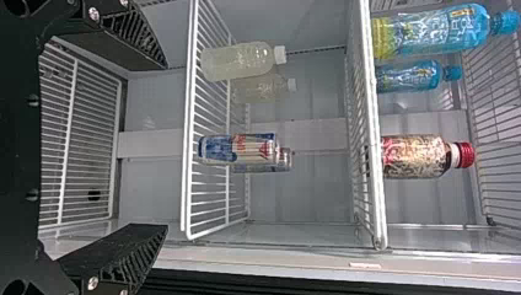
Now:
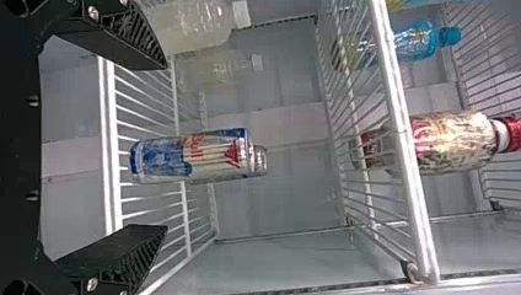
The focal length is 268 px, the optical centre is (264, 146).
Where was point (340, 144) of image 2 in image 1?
[354, 153]
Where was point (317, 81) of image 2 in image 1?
[343, 101]
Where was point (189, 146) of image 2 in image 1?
[236, 142]
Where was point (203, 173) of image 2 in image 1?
[243, 161]
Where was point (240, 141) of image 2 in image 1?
[269, 142]
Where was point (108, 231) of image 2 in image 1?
[183, 189]
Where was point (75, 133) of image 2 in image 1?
[150, 126]
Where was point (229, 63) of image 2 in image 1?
[270, 83]
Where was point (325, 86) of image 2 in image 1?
[347, 105]
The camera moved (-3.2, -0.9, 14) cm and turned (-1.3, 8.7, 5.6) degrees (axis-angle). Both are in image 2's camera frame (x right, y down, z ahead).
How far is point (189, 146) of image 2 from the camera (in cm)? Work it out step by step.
Same point in image 1: (236, 142)
Lens distortion: small
With the camera's turn undone = (236, 142) rotated by (1.3, -8.7, -5.6) degrees = (193, 141)
Disparity in y = 141 - 146 = -5 px, too small to triangulate
Depth by eye ≈ 28.6 cm
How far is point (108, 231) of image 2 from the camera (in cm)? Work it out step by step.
Same point in image 1: (183, 189)
Lens distortion: small
With the camera's turn undone = (183, 189) rotated by (1.3, -8.7, -5.6) degrees = (141, 195)
Disparity in y = 195 - 231 = -36 px
Pixels from centre = 195 - 146 = 49 px
Depth = (focal length × move down - pixels from centre × move ahead) / disparity = (268 × (-0.9) - 49 × 14) / (-36) = (-241.2 - 686) / (-36) = -927.2 / (-36) = 25.8 cm
